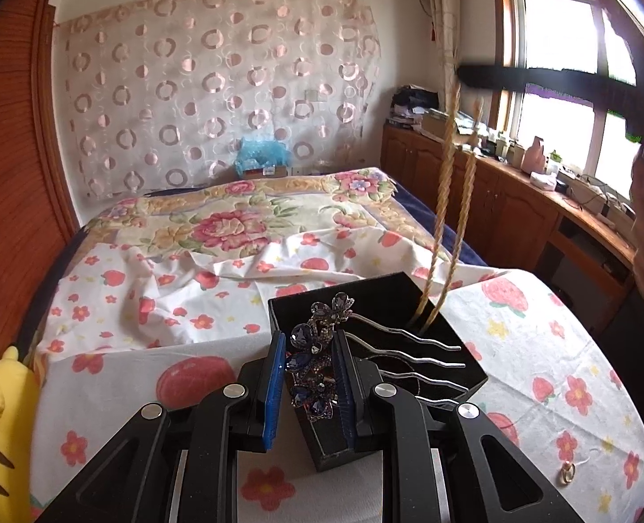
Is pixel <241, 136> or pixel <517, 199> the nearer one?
Pixel <517, 199>

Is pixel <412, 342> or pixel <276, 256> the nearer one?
Pixel <412, 342>

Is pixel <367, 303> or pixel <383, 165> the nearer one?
Pixel <367, 303>

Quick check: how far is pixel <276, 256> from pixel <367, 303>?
57.6 centimeters

